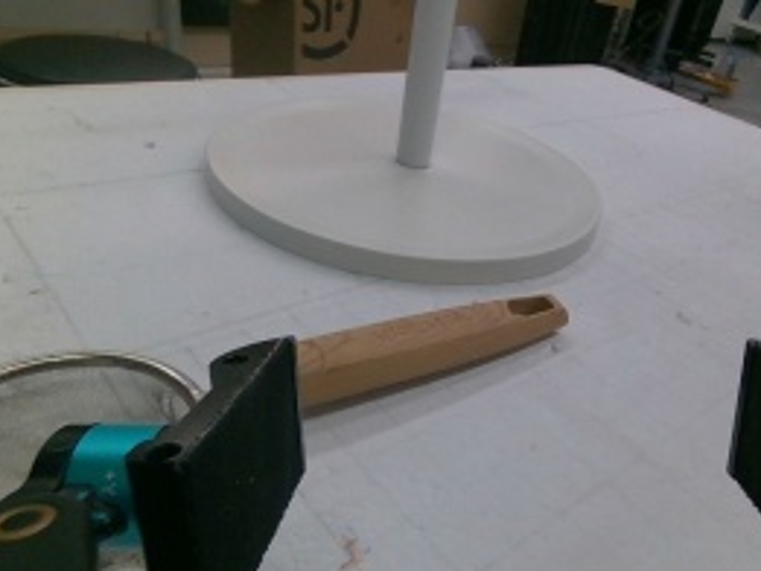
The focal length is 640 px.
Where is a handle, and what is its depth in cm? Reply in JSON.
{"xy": [424, 348], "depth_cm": 21.2}
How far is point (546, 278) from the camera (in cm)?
29.2
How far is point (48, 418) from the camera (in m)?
0.177
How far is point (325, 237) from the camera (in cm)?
26.4
